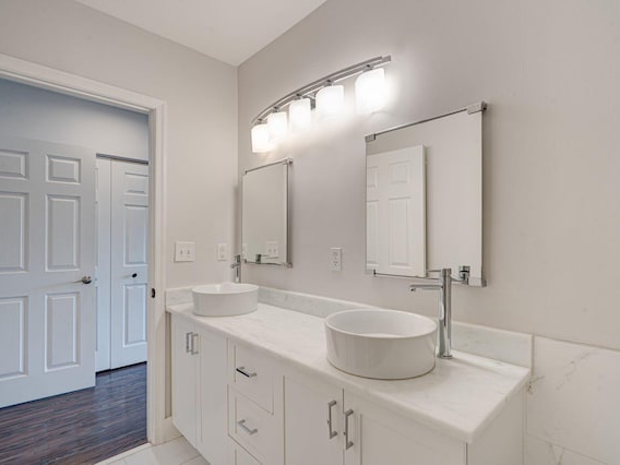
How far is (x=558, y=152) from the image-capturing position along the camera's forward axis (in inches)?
38.8

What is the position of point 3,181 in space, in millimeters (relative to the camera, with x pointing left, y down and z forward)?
(2137, -354, 2320)

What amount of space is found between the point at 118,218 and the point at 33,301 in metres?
0.90

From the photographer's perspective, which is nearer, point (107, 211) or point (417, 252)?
point (417, 252)

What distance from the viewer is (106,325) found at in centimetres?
291

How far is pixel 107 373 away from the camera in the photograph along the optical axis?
289 cm

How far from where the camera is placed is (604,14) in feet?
3.01

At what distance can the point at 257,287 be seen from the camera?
6.18 ft

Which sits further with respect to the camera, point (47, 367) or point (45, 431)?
point (47, 367)

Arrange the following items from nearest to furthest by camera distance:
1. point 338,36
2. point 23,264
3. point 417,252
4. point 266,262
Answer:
point 417,252, point 338,36, point 266,262, point 23,264

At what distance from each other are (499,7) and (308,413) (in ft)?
4.84

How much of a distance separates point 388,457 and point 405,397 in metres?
0.18

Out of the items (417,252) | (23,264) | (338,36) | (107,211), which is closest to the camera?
(417,252)

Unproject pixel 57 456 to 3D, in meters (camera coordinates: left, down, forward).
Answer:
(1.37, 1.21, 1.80)

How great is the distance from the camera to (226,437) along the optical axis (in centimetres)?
146

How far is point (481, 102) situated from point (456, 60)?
0.65 feet

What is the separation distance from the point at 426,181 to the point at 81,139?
9.10 feet

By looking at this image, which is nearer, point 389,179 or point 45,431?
point 389,179

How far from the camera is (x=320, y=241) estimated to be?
172 cm

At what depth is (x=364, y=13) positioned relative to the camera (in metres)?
1.52

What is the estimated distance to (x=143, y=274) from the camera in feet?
10.2

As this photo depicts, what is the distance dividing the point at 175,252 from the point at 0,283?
1373 millimetres

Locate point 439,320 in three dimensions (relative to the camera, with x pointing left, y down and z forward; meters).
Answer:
(-0.43, 0.29, 1.11)
